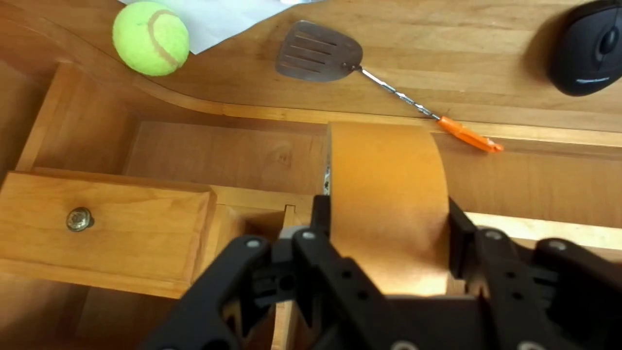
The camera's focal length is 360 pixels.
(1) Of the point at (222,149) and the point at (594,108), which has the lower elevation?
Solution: The point at (594,108).
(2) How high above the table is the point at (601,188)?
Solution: ~5.7 centimeters.
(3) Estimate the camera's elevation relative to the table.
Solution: ~23.2 centimeters.
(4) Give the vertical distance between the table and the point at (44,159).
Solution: ~11.4 centimeters.
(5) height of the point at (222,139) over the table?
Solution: ~2.2 centimeters.
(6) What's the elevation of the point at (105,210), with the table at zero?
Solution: ~17.0 centimeters.
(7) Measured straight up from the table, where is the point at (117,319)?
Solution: ~27.2 centimeters.
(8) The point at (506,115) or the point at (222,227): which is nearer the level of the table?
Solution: The point at (506,115).
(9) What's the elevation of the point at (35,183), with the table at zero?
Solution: ~15.1 centimeters.
